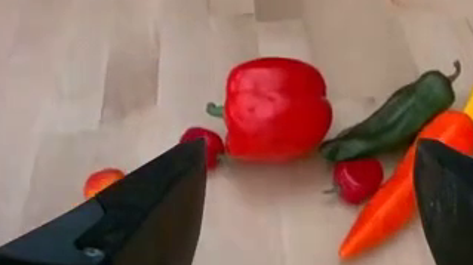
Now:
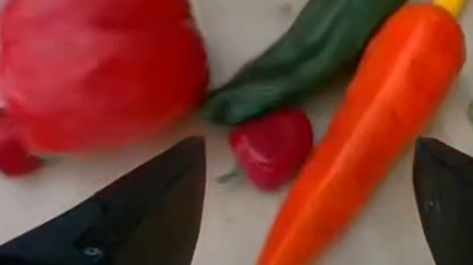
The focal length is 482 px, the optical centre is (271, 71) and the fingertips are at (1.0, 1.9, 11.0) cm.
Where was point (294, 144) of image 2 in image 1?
[372, 178]
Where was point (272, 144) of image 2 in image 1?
[359, 176]
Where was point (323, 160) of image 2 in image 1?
[388, 191]
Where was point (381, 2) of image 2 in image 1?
[432, 106]
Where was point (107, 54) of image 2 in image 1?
[285, 108]
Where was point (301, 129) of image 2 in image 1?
[378, 171]
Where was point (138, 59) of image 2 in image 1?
[297, 115]
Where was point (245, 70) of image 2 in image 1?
[348, 131]
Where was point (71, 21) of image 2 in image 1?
[266, 88]
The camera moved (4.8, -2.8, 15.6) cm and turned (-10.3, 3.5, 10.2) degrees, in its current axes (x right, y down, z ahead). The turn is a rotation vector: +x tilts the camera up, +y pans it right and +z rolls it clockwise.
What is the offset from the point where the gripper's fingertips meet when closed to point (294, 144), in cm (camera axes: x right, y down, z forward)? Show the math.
Same point in image 1: (372, 178)
Lens distortion: small
Without the rotation = (372, 178) rotated by (10.3, -3.5, -10.2) degrees = (349, 73)
Parallax in y = 73 - 144 = -71 px
Pixels from centre = 73 - 71 = 2 px
Depth = (focal length * move down - pixels from centre * move ahead) / parallax = (482 * (-2.8) - 2 * 15.6) / (-71) = (-1349.6 - 31.2) / (-71) = -1380.8 / (-71) = 19.4 cm
Right of the camera = (x - centre x) * depth / focal length = (294 - 271) * 19.4 / 482 = 0.9 cm
Down from the camera = (y - centre y) * depth / focal length = (144 - 71) * 19.4 / 482 = 2.9 cm
Offset = (right, down, depth) - fingertips = (0.9, 2.9, 19.4) - (1.0, 1.9, 11.0) = (-0.1, 1.0, 8.4) cm
Between the fingers? no
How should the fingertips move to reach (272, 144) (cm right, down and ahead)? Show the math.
Same point in image 1: (359, 176)
Lens distortion: small
Without the rotation = (359, 176) rotated by (10.3, -3.5, -10.2) degrees = (337, 74)
Parallax in y = 74 - 144 = -70 px
Pixels from centre = 74 - 71 = 3 px
Depth = (focal length * move down - pixels from centre * move ahead) / parallax = (482 * (-2.8) - 3 * 15.6) / (-70) = (-1349.6 - 46.8) / (-70) = -1396.4 / (-70) = 19.9 cm
Right of the camera = (x - centre x) * depth / focal length = (272 - 271) * 19.9 / 482 = 0.0 cm
Down from the camera = (y - centre y) * depth / focal length = (144 - 71) * 19.9 / 482 = 3.0 cm
Offset = (right, down, depth) - fingertips = (0.0, 3.0, 19.9) - (1.0, 1.9, 11.0) = (-1.0, 1.1, 8.9) cm
Between the fingers? no
